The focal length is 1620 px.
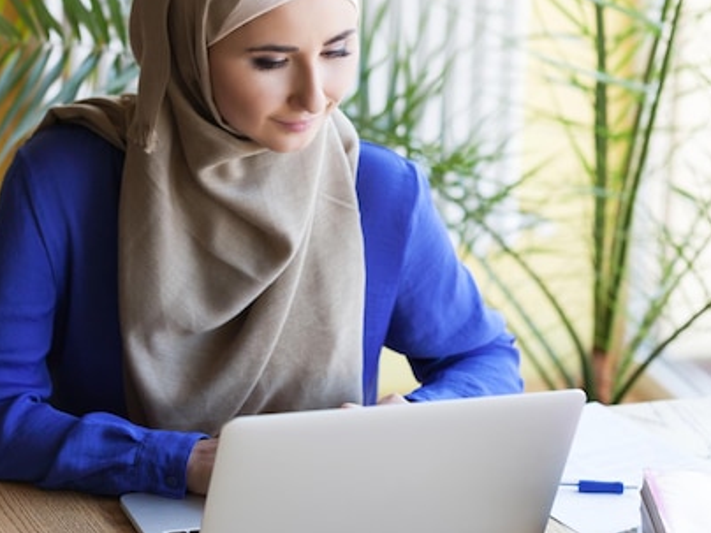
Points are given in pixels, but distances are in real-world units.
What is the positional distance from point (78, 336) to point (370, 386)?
16.0 inches

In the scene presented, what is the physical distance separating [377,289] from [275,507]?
2.04 feet

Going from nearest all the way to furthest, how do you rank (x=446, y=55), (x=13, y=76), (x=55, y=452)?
(x=55, y=452) < (x=13, y=76) < (x=446, y=55)

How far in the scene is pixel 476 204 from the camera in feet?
11.9

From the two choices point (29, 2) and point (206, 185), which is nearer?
point (206, 185)

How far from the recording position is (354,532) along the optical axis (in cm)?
146

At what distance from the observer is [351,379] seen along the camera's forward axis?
196cm

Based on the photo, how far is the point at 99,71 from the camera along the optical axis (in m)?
3.27

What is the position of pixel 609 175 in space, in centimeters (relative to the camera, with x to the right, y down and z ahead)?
(57, -21, 363)

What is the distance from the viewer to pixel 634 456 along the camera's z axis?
5.92 ft

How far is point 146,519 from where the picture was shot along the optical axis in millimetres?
1598

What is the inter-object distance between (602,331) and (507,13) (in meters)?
0.92

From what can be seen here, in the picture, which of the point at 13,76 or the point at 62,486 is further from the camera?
the point at 13,76

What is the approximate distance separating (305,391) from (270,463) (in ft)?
1.81

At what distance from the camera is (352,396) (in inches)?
77.3

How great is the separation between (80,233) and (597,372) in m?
1.57

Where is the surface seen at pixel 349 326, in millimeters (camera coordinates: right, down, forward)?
(-7, 72, 1944)

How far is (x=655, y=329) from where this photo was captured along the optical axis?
3.97m

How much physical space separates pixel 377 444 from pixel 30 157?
2.23 ft

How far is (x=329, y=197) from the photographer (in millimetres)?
1941

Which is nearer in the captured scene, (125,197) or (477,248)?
(125,197)

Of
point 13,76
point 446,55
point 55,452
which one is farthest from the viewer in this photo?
point 446,55

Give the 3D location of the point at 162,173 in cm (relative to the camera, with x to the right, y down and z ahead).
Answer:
(-22, -11, 185)
